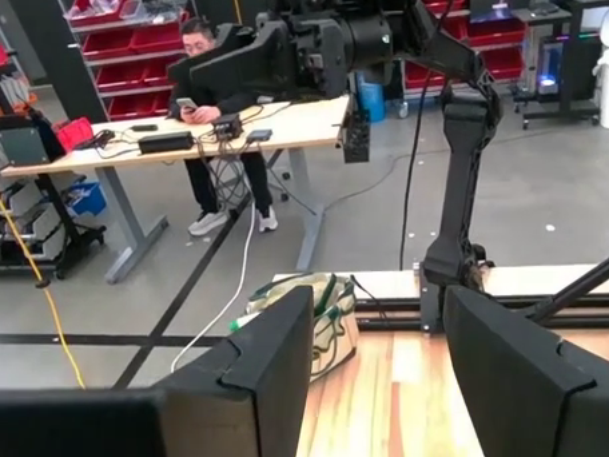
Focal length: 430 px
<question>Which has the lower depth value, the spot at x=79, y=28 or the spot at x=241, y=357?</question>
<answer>the spot at x=241, y=357</answer>
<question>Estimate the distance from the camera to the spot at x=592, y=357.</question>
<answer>approx. 0.06 m</answer>
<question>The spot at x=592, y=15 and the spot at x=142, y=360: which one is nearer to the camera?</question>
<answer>the spot at x=142, y=360</answer>
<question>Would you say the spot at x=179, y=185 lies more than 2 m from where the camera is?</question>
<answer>yes</answer>
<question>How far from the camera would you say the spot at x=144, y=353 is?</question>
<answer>approx. 2.14 m</answer>
